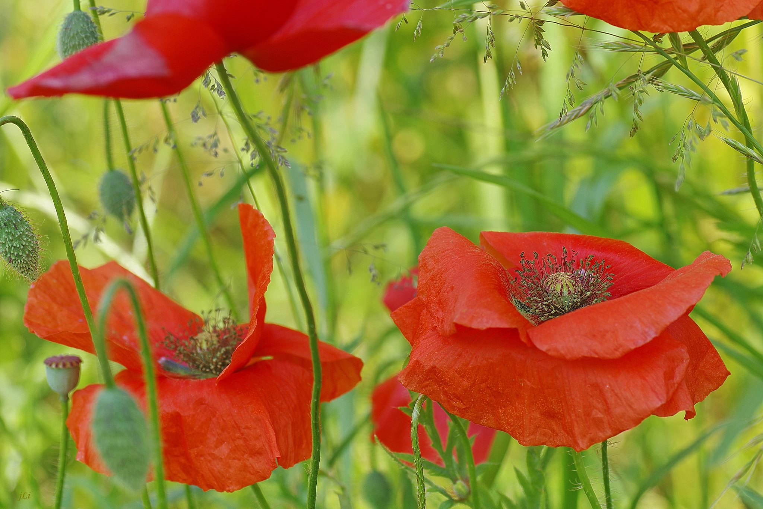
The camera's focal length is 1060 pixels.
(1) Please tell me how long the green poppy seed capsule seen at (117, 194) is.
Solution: 17 millimeters
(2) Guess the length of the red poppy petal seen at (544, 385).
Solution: 65 millimeters
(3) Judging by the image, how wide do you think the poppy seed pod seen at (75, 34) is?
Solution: 10 millimeters
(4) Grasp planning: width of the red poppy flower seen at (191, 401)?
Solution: 82 millimeters
